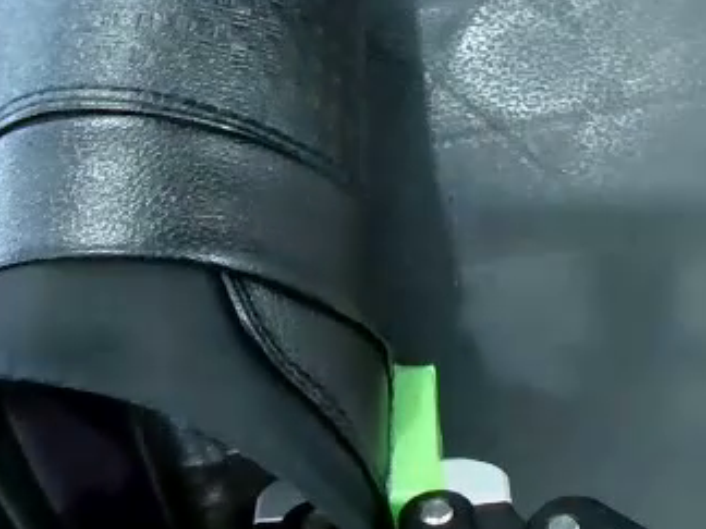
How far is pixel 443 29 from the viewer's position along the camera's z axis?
0.623 ft

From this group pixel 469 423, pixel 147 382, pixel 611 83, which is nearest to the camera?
pixel 147 382

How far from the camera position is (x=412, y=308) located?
0.660ft

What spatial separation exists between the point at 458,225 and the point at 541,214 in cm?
2.1

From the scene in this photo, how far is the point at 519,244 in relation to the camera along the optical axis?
19.2 cm

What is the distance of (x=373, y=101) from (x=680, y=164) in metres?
0.08

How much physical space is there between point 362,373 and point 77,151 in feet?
0.17

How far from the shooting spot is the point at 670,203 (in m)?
0.18

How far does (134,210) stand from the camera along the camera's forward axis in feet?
0.32

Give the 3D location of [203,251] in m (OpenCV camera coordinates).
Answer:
(-0.019, -0.002, 0.099)

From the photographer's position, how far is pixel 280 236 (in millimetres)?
106

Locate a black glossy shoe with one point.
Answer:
[177, 31]

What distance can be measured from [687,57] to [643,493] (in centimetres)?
11.1

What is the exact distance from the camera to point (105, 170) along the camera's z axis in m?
0.10

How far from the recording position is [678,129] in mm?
178

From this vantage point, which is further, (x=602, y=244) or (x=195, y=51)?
(x=602, y=244)

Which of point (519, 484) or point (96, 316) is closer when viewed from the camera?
point (96, 316)

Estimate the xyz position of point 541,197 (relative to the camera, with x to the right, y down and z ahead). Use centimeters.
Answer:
(4.6, -1.6, 18.9)
